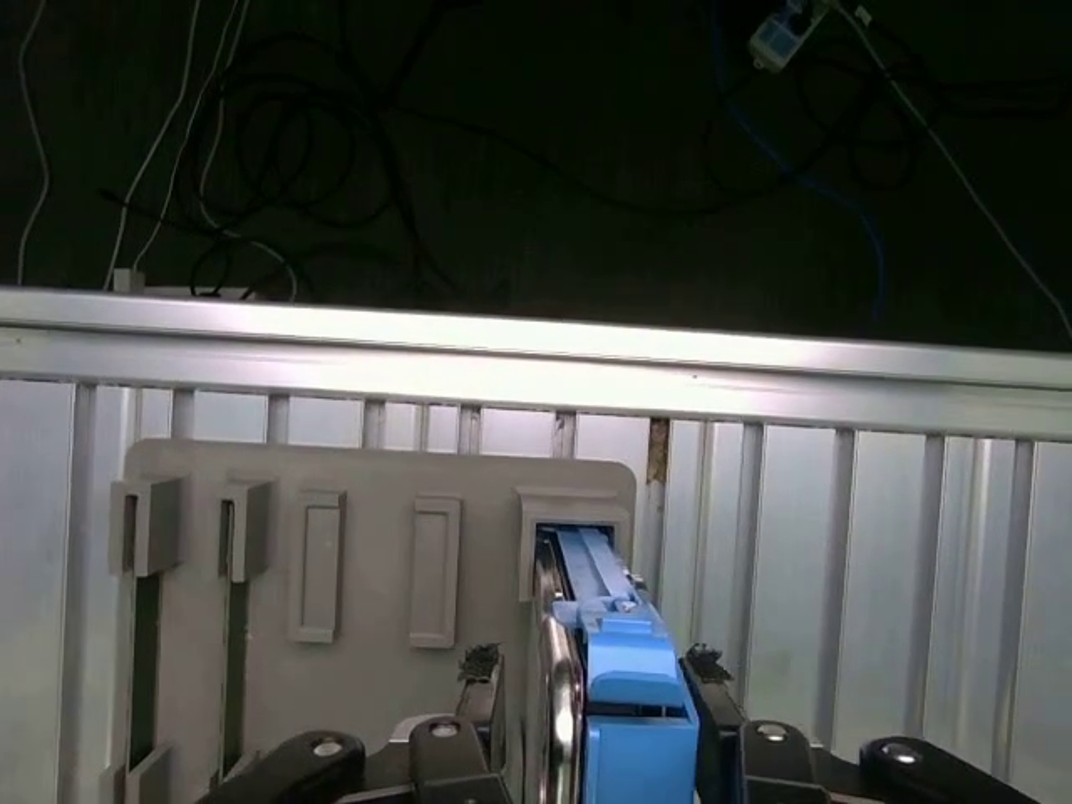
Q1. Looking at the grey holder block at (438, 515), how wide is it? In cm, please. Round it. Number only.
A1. 2

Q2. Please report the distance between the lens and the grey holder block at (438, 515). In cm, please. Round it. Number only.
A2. 26

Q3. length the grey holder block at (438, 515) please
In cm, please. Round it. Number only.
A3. 6

